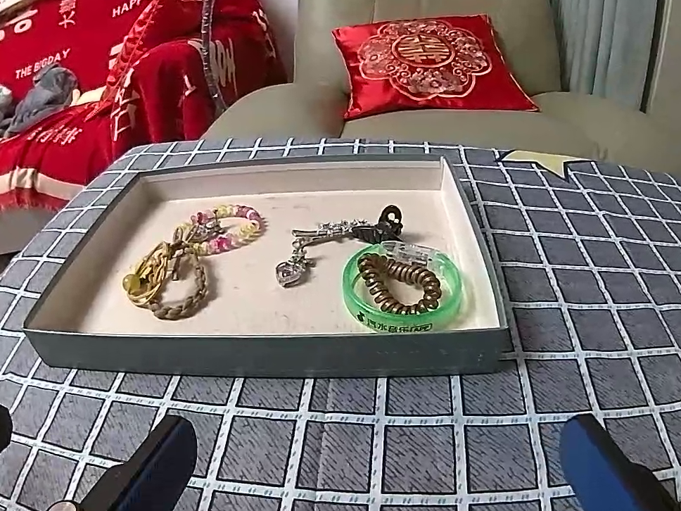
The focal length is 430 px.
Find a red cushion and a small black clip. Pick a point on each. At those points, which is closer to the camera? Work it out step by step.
Red cushion: at (444, 61), depth ≈ 85.8 cm
Small black clip: at (390, 224), depth ≈ 30.5 cm
Comparison: 30.5 < 85.8
Closer: small black clip
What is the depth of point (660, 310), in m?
0.267
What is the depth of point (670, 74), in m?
0.891
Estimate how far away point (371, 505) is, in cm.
17.6
